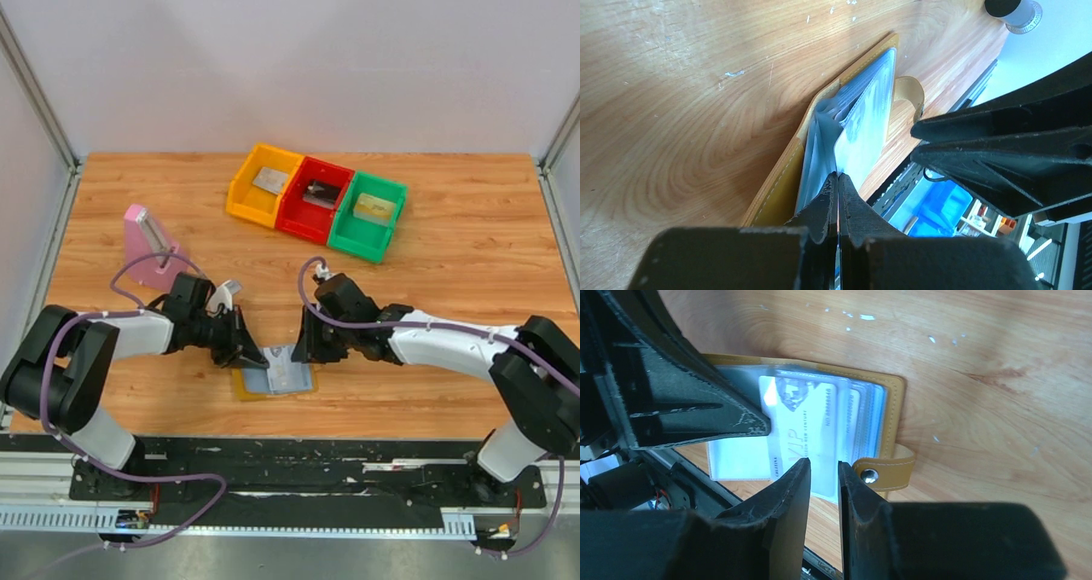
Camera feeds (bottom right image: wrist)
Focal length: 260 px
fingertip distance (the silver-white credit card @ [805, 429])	0.04 meters.
